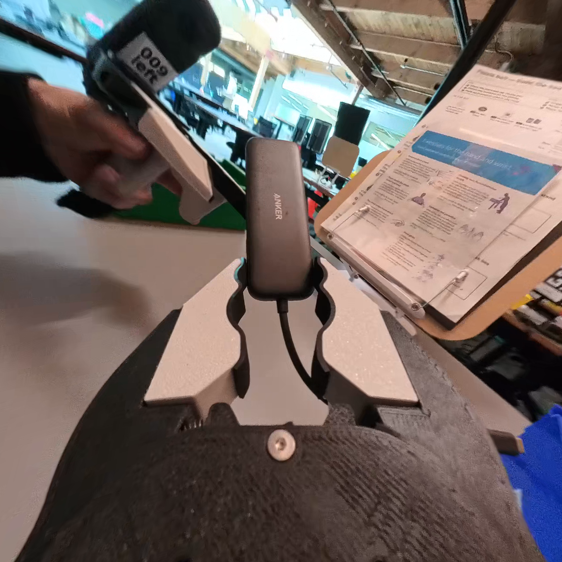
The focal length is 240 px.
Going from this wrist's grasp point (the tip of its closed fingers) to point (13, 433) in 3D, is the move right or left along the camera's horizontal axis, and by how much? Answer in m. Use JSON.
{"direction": "left", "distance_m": 0.171}

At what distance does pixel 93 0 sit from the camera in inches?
151.24

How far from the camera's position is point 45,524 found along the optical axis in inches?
1.67

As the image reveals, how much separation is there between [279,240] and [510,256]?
15.04 inches

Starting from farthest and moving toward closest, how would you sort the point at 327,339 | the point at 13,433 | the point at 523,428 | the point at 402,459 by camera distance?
the point at 523,428 > the point at 13,433 > the point at 327,339 > the point at 402,459

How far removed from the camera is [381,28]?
15.915 ft

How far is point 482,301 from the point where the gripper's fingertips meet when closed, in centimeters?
34.2

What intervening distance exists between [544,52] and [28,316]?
15.446ft

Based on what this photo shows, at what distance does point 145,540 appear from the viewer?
0.04m

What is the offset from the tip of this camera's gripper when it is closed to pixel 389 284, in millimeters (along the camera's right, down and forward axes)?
(172, 20, 221)

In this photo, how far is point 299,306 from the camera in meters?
0.41

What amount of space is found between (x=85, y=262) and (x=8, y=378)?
0.495ft

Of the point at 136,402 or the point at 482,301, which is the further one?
the point at 482,301

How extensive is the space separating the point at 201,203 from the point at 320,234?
30.8 cm

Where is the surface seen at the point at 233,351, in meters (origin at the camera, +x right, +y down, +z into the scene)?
(-0.015, 0.022, 0.075)

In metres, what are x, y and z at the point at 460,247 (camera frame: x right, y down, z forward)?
(0.279, -0.052, 0.366)

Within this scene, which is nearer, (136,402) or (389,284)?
(136,402)

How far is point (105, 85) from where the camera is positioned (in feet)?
0.48

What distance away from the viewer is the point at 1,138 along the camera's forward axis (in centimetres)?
17.3

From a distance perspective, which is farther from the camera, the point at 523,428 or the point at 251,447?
the point at 523,428

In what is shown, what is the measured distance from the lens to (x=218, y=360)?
0.07 m

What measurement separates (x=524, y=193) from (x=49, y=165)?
57.7 cm

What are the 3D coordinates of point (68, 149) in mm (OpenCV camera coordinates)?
(-168, -104, 186)

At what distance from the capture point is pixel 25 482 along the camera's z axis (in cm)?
13.8

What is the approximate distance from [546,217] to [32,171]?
1.958ft

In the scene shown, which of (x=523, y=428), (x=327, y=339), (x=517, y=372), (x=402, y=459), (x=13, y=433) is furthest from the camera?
(x=517, y=372)

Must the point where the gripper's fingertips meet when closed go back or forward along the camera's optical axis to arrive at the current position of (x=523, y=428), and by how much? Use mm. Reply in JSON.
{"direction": "forward", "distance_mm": 264}
